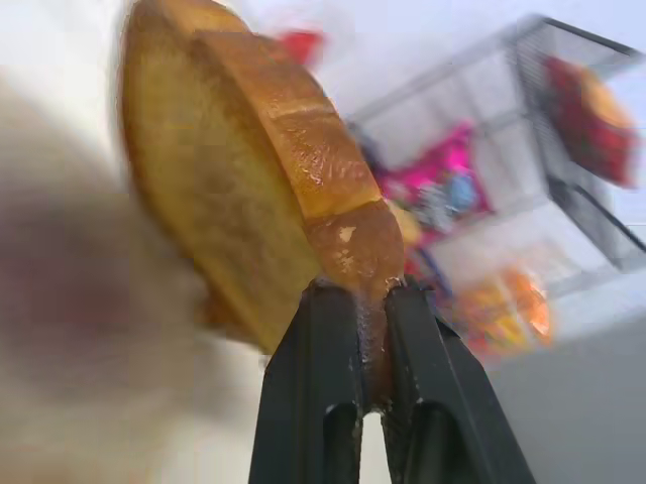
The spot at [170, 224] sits 0.19m from the camera.
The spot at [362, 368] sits 0.07m from the camera.
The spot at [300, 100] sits 0.09m from the camera.
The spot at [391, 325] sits 0.07m from the camera.
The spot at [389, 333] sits 0.07m from the camera.
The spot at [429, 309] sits 0.08m from the camera.
